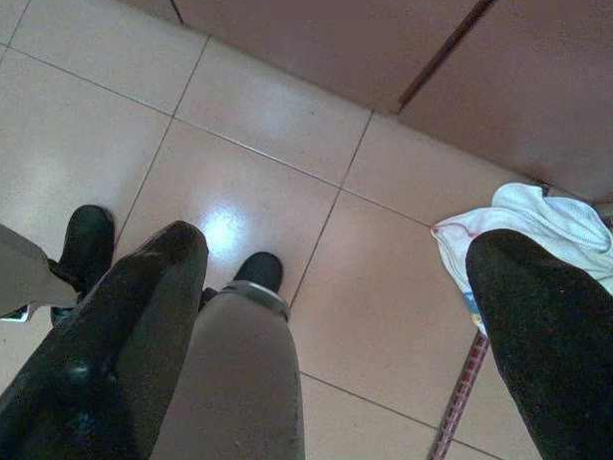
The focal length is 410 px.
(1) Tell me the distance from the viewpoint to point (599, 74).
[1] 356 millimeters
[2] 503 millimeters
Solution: 1
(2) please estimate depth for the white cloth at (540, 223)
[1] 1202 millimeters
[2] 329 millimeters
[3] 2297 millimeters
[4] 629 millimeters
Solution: 4
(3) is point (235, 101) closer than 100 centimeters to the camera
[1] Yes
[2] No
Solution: 1
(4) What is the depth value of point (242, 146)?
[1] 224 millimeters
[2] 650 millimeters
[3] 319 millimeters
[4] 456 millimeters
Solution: 2
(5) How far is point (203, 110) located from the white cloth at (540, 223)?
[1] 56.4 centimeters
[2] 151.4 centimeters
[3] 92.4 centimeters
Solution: 1
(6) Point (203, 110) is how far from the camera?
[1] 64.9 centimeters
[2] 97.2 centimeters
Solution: 1
